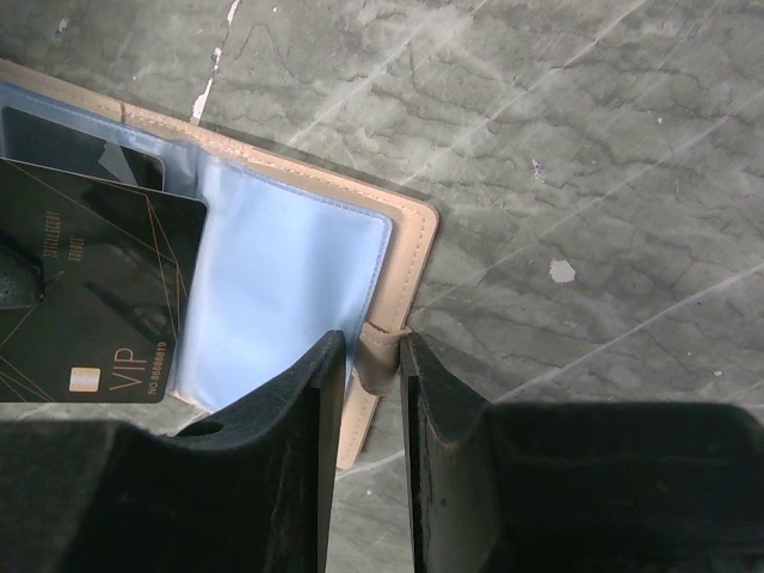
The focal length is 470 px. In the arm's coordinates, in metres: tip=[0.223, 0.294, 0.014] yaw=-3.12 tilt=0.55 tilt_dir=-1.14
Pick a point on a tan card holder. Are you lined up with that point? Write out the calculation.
Tan card holder: pixel (414, 217)
Spot straight below the gripper: (381, 336)
Gap right in the image ≈ 0.009 m
Gap up in the image ≈ 0.038 m
Image right, in the arm's axes = (cos(yaw), sin(yaw)) = (cos(-3.12), sin(-3.12)) = (-1.000, -0.022)
Image up, in the arm's axes = (-sin(yaw), cos(yaw)) = (0.022, -1.000)
Move = gap right * image right + gap up * image up = 0.009 * (-1.000, -0.022) + 0.038 * (0.022, -1.000) = (-0.008, -0.038) m
Goal = tip + move = (0.223, 0.294) + (-0.008, -0.038) = (0.215, 0.256) m
Distance to move = sqrt((-0.008)^2 + (-0.038)^2) = 0.039 m
Lined up (within 0.02 m)? 0.039 >= 0.02, so no
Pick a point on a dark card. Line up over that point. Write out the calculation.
Dark card: pixel (99, 253)
Spot straight below the gripper: (381, 336)
Gap right in the image ≈ -0.083 m
Gap up in the image ≈ 0.027 m
Image right, in the arm's axes = (cos(yaw), sin(yaw)) = (cos(-3.12), sin(-3.12)) = (-1.000, -0.022)
Image up, in the arm's axes = (-sin(yaw), cos(yaw)) = (0.022, -1.000)
Move = gap right * image right + gap up * image up = -0.083 * (-1.000, -0.022) + 0.027 * (0.022, -1.000) = (0.084, -0.025) m
Goal = tip + move = (0.223, 0.294) + (0.084, -0.025) = (0.307, 0.269) m
Distance to move = sqrt(0.084^2 + (-0.025)^2) = 0.088 m
Lined up already (within 0.02 m)? 0.088 >= 0.02, so no
